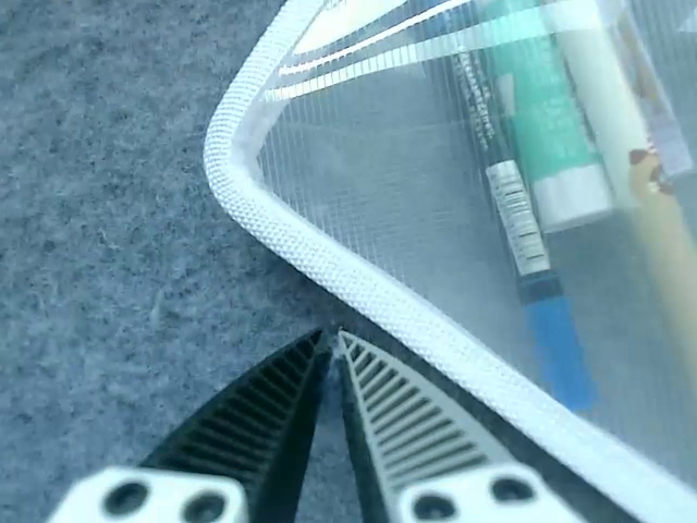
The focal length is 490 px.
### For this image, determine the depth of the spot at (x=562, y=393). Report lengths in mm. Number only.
129

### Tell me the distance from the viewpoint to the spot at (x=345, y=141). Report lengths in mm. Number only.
146

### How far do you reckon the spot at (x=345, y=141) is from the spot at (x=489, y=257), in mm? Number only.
54

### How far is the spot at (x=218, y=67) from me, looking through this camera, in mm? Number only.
157

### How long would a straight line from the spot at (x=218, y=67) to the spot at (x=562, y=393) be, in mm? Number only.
139

